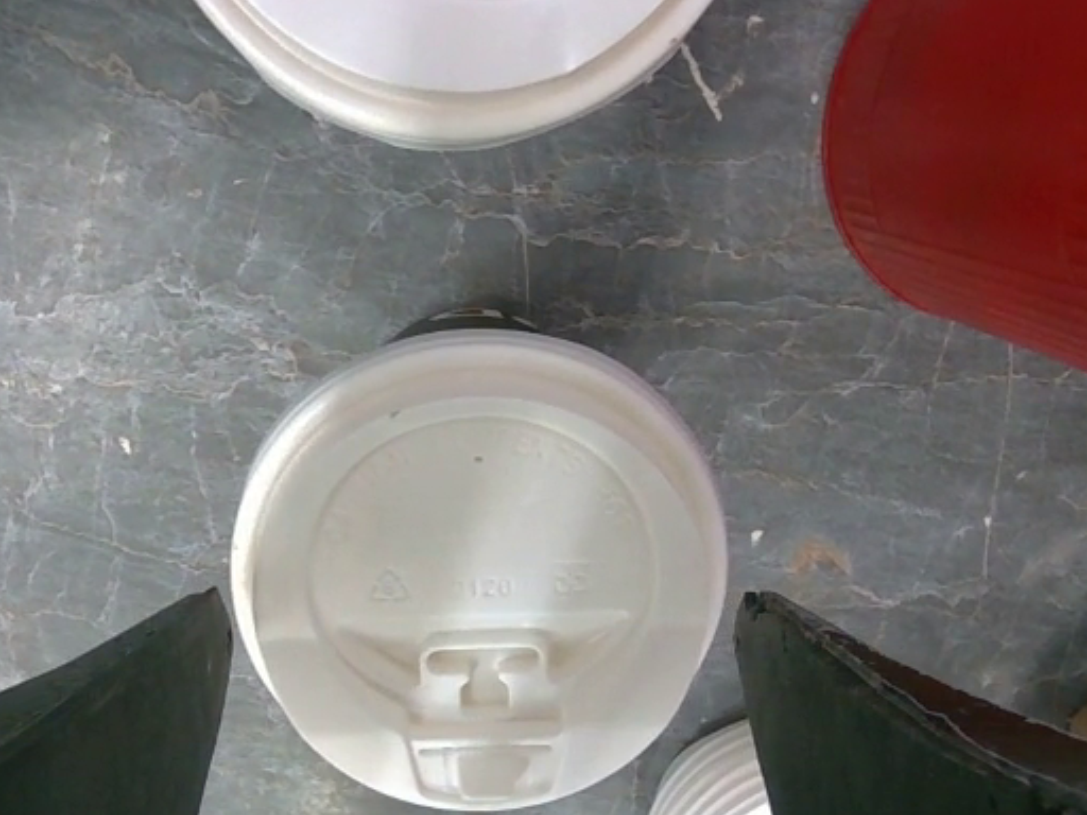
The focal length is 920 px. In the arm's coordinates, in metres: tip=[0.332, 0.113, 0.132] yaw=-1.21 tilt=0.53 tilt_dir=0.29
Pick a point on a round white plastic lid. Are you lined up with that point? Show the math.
Round white plastic lid: pixel (478, 538)
Spot straight below the gripper: (478, 589)
Gap right in the image ~ 0.000 m
Gap up in the image ~ 0.009 m
Image right, in the arm's axes = (cos(yaw), sin(yaw)) = (cos(-1.21), sin(-1.21)) = (0.353, -0.936)
Image up, in the arm's axes = (-sin(yaw), cos(yaw)) = (0.936, 0.353)
Move = gap right * image right + gap up * image up = 0.000 * (0.353, -0.936) + 0.009 * (0.936, 0.353) = (0.008, 0.003) m
Target = tip + move = (0.332, 0.113) + (0.008, 0.003) = (0.340, 0.116) m
Distance to move = sqrt(0.008**2 + 0.003**2) = 0.009 m
Lined up (within 0.02 m)? 0.009 < 0.02, so yes
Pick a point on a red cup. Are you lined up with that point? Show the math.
Red cup: pixel (1085, 145)
Spot straight below the gripper: (478, 589)
Gap right in the image ~ 0.092 m
Gap up in the image ~ 0.071 m
Image right, in the arm's axes = (cos(yaw), sin(yaw)) = (cos(-1.21), sin(-1.21)) = (0.353, -0.936)
Image up, in the arm's axes = (-sin(yaw), cos(yaw)) = (0.936, 0.353)
Move = gap right * image right + gap up * image up = 0.092 * (0.353, -0.936) + 0.071 * (0.936, 0.353) = (0.099, -0.061) m
Target = tip + move = (0.332, 0.113) + (0.099, -0.061) = (0.431, 0.052) m
Distance to move = sqrt(0.099**2 + (-0.061)**2) = 0.116 m
Lined up (within 0.02 m)? 0.116 >= 0.02, so no
